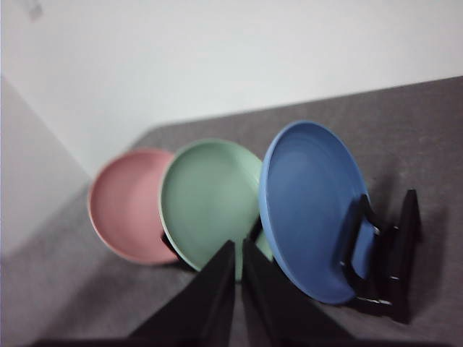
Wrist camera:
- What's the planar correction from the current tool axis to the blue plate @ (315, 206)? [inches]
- right 3.6 inches, down 4.1 inches
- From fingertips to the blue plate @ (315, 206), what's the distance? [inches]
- 10.8 inches
